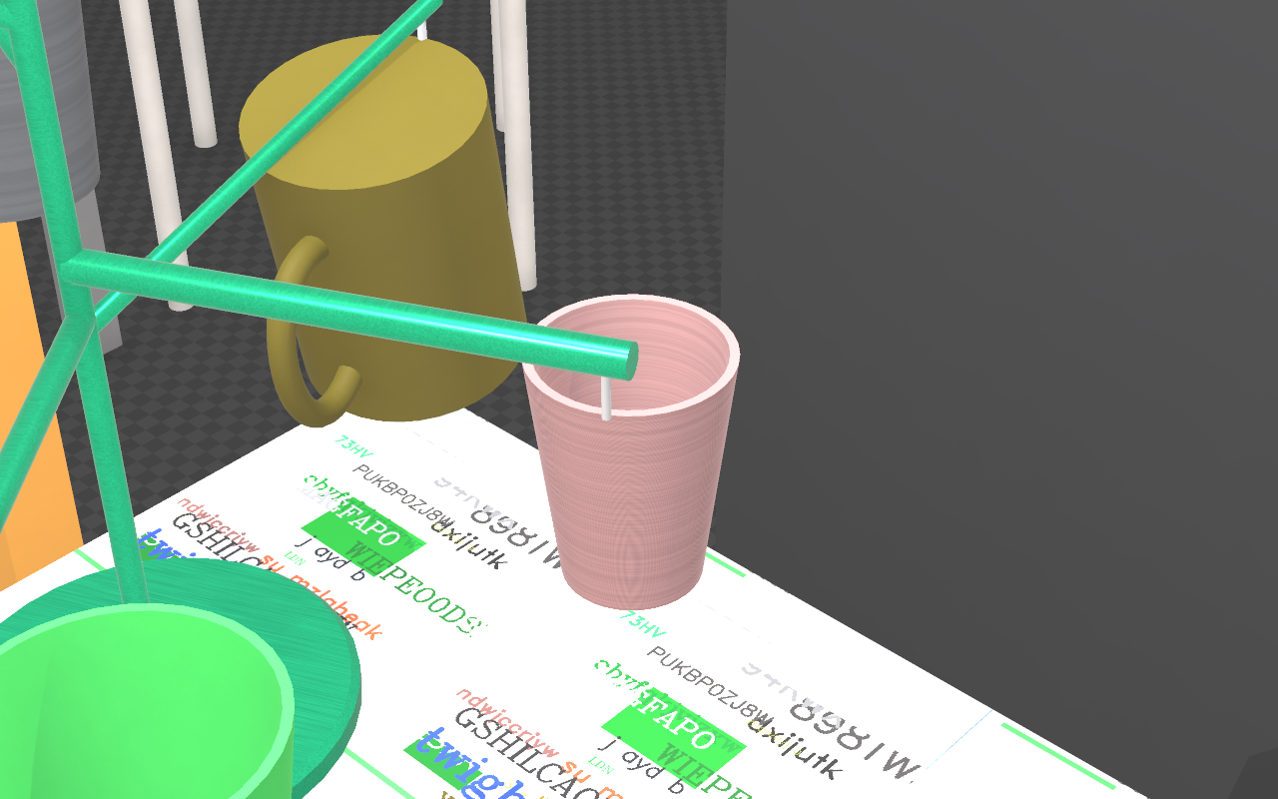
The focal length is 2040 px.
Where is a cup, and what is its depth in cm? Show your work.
Pixel: (639, 460)
Endpoints: (589, 600), (642, 294)
Size in pixels = √((642 − 589)² + (600 − 294)²) = 311 px
Real size ≈ 9.8 cm
Distance = focal length × real size ÷ size in pixels = 2040 × 9.8 ÷ 311 = 64.3 cm
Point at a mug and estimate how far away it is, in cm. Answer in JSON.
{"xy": [385, 226], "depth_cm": 67.9}
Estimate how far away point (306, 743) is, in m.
0.700
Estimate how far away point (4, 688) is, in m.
0.528
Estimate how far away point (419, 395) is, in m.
0.736
